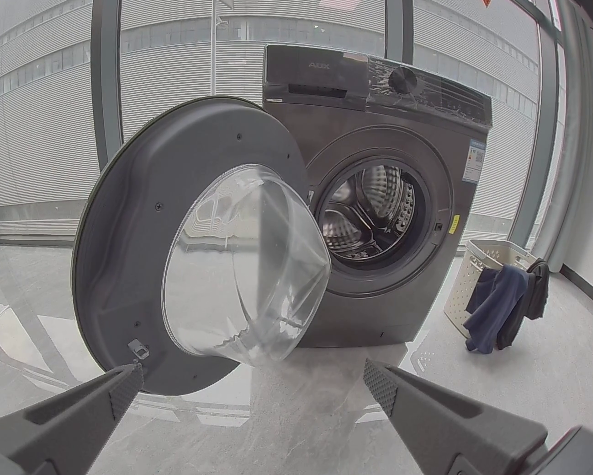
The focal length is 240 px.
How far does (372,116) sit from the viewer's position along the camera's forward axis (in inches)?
18.84

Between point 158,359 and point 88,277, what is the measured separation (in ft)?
0.425

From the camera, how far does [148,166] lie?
173mm

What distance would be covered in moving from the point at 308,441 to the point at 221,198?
611 mm

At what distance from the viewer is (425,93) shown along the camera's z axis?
0.464 meters

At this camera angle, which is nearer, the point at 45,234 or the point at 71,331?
the point at 71,331

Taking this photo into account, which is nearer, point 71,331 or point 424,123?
point 424,123

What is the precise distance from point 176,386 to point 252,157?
327 mm

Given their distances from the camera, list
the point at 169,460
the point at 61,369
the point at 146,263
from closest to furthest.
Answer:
the point at 146,263
the point at 169,460
the point at 61,369

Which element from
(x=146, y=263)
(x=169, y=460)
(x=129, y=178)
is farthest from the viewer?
(x=169, y=460)

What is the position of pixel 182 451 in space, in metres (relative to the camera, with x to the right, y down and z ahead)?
(-0.245, 0.512, 0.393)

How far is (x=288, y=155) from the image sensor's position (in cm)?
37.4

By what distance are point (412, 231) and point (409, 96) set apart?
0.346 m

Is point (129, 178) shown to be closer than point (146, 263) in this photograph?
Yes

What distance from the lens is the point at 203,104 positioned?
21.9 centimetres

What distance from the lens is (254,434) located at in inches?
18.77

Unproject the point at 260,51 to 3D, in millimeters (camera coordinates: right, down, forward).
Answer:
(-137, -908, 975)

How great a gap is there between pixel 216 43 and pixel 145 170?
46.77 inches

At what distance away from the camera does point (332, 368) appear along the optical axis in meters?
0.707

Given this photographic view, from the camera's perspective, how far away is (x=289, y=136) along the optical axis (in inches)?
14.16

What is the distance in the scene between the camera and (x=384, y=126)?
49.3 cm

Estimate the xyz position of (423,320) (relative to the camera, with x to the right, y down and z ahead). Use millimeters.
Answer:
(453, 279, 776)

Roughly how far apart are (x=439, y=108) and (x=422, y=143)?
9.2 cm
